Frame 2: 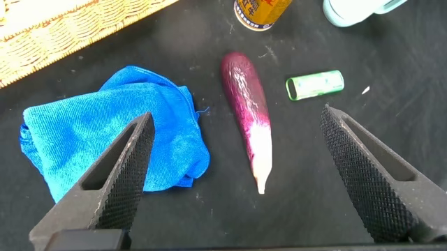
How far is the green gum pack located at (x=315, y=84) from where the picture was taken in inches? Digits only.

12.3

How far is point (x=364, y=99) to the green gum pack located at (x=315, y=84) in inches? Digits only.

4.0

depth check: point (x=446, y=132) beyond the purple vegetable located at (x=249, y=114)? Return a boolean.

true

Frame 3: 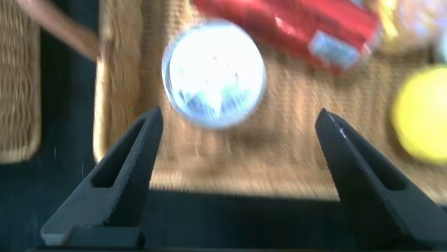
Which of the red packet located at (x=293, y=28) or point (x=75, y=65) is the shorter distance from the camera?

red packet located at (x=293, y=28)

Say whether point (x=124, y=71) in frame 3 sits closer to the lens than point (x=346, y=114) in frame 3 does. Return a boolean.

true

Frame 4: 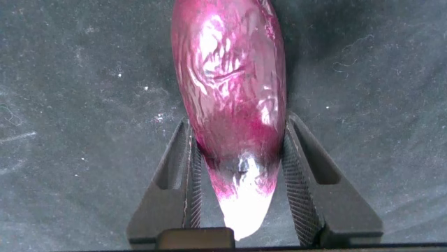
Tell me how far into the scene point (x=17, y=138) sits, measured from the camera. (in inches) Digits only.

4.9

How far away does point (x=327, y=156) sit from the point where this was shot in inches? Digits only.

3.4

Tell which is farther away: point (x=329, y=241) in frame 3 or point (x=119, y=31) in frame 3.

point (x=329, y=241) in frame 3

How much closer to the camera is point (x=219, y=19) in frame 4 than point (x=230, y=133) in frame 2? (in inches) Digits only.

8.3

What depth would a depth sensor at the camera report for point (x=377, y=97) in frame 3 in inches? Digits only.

9.3

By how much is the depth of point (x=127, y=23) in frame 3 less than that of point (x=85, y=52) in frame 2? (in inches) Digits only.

2.7

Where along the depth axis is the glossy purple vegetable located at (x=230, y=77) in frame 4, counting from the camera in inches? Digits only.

3.1

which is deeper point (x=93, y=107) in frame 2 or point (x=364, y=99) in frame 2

point (x=364, y=99) in frame 2

